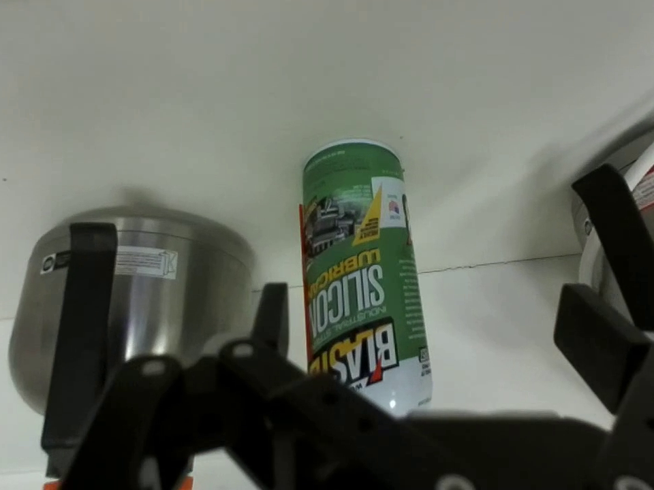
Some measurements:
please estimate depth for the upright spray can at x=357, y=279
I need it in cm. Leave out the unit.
25.7
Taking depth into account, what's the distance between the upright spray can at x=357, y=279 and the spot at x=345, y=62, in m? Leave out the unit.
0.108
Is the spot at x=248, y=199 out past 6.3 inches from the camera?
yes
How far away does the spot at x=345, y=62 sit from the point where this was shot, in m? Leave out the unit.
0.245
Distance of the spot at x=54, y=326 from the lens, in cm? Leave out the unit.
31.1
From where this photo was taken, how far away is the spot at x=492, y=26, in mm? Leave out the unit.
231
